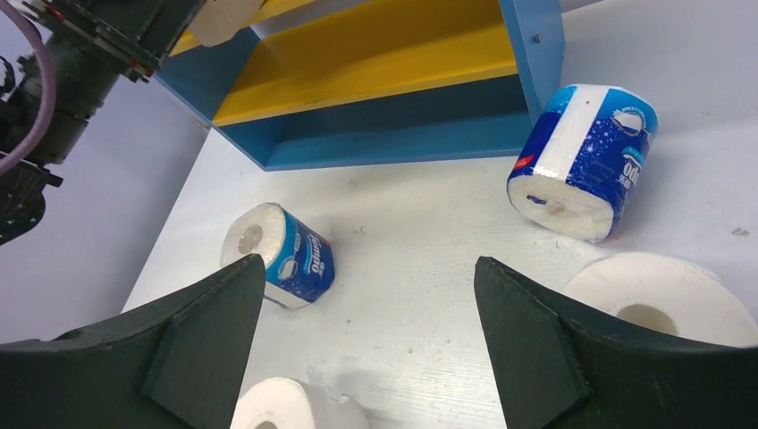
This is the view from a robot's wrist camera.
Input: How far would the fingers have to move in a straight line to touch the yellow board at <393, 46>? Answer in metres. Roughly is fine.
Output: 0.41
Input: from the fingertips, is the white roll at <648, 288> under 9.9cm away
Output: Nope
